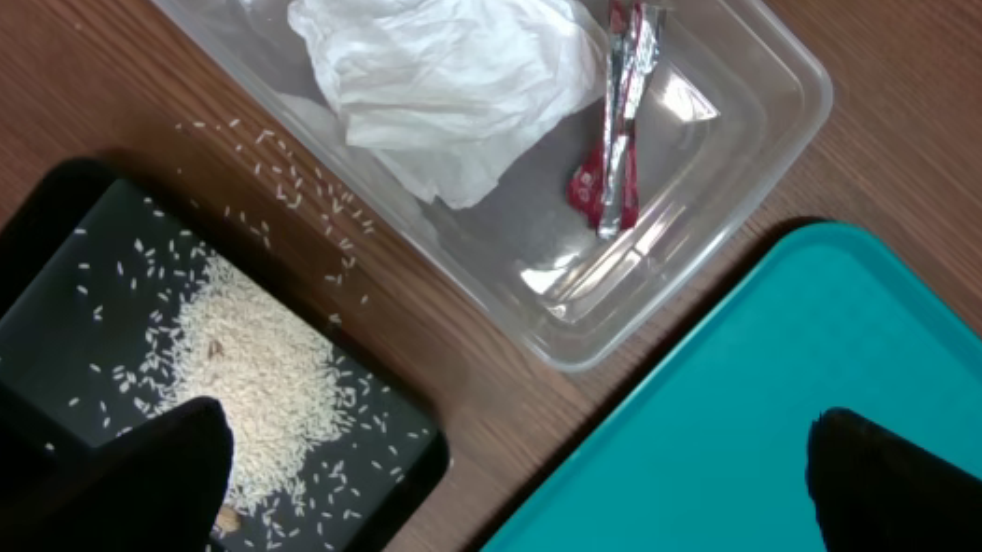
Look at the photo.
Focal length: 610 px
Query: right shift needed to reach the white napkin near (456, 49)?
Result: no
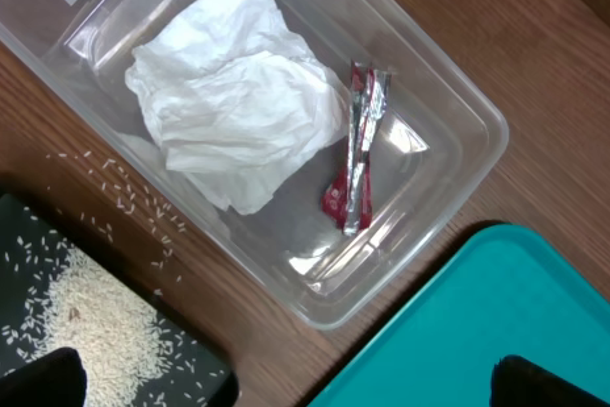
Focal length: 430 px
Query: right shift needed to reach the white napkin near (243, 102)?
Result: no
